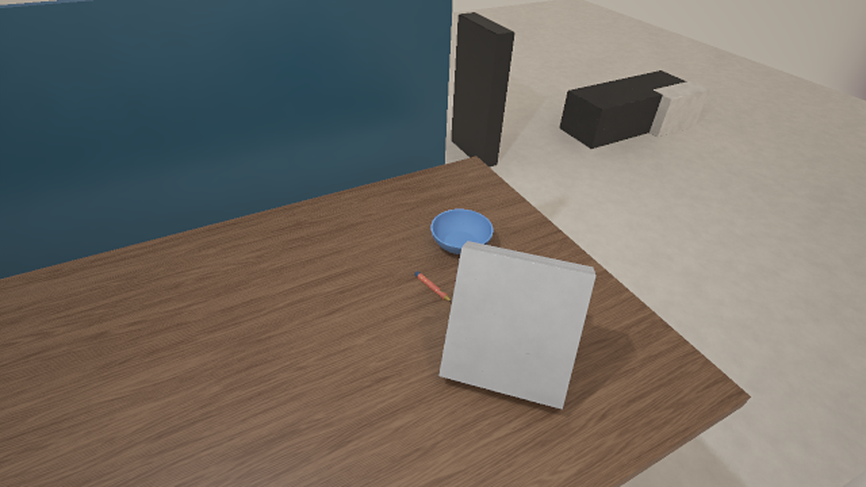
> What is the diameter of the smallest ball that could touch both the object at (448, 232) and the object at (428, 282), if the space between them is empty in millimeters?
approximately 63 mm
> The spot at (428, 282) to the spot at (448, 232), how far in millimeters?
approximately 143 mm
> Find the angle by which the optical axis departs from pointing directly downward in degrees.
approximately 49°
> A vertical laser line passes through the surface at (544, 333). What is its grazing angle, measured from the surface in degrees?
approximately 28°
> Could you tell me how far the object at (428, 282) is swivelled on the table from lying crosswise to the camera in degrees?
approximately 48°
